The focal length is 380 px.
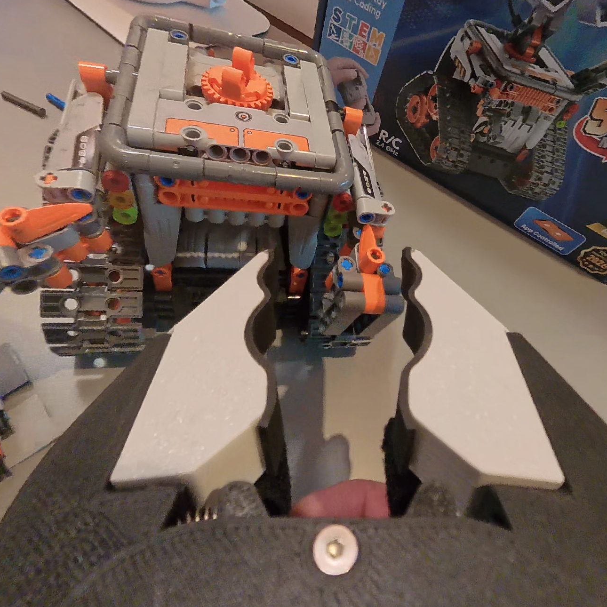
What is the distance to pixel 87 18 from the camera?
1.171ft

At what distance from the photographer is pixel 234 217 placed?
0.155 meters

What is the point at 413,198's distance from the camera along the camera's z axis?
0.316m

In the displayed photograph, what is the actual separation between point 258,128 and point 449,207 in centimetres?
23.1

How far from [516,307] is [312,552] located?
0.908ft

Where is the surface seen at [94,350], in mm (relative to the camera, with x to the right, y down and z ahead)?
(-94, 21, 187)

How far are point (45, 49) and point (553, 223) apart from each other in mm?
439

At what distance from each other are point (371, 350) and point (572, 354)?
0.512ft

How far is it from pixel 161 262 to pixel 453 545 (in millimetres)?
151

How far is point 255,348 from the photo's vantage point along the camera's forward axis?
0.301 ft

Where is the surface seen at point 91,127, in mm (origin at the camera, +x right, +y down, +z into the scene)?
(-73, -63, 140)

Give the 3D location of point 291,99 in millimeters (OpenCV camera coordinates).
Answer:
(-3, -84, 154)

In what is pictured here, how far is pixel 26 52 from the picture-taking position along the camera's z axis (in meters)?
0.317

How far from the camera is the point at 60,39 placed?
334 millimetres

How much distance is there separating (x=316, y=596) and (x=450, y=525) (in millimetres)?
20

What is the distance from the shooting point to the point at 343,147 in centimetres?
14.6

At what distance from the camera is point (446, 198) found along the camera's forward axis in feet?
1.063

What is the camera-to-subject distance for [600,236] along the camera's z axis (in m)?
0.276
